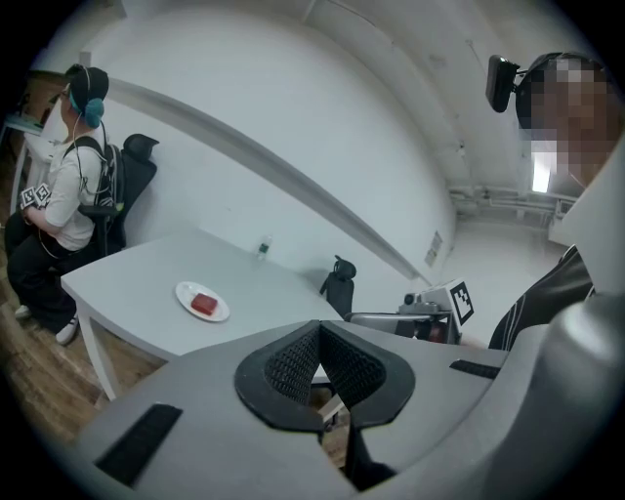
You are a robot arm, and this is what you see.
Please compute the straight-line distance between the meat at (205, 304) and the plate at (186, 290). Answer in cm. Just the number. 8.0
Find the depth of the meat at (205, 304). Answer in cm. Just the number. 31.3
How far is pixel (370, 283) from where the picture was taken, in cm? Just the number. 167.2
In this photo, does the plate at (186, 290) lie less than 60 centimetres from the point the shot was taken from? Yes.
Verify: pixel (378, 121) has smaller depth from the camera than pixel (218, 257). No.
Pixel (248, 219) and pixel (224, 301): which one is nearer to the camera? pixel (224, 301)
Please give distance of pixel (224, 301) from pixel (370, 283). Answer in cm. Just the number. 160.6
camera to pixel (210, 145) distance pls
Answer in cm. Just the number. 77.1
